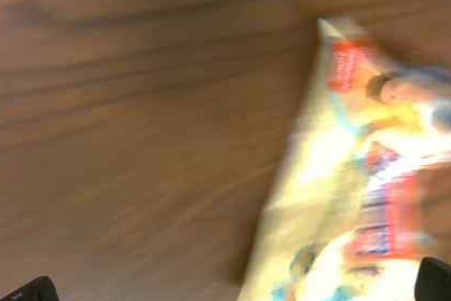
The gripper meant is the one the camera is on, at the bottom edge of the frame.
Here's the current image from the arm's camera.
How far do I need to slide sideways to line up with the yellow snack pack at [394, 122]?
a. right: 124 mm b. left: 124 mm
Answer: a.
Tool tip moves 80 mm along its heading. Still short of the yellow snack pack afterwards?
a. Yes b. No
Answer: a.
